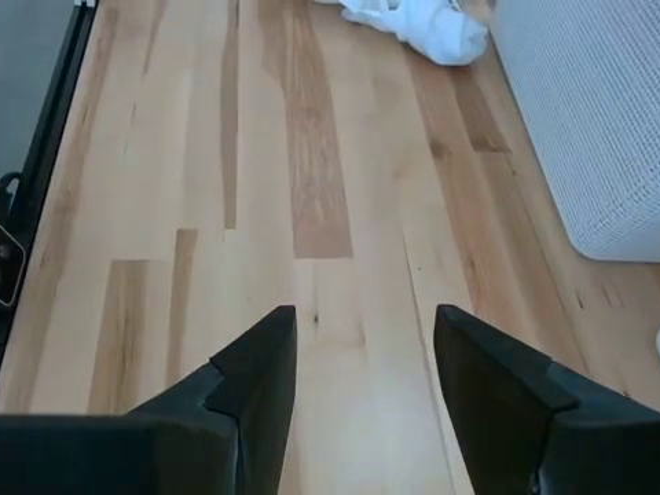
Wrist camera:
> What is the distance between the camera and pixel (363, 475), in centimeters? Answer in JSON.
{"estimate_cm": 27.3}
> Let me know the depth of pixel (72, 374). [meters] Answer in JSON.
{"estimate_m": 0.276}
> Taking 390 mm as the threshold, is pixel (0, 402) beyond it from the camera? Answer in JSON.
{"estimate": false}
